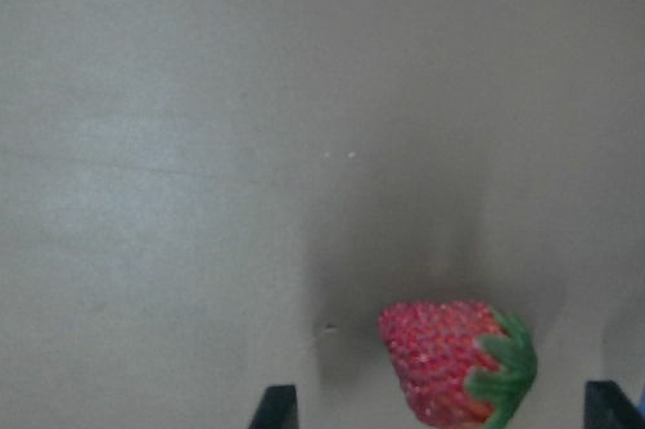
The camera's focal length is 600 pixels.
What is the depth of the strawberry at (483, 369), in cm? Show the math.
Physical span ≈ 3.3 cm
Edge pixels: (395, 369), (536, 369)
Span in the image = 536 − 395 = 141 px
Depth = focal length × physical span / span in the image = 600 × 3.3 / 141 = 14.0 cm
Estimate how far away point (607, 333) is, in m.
0.160
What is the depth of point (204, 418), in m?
0.165
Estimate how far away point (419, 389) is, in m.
0.136
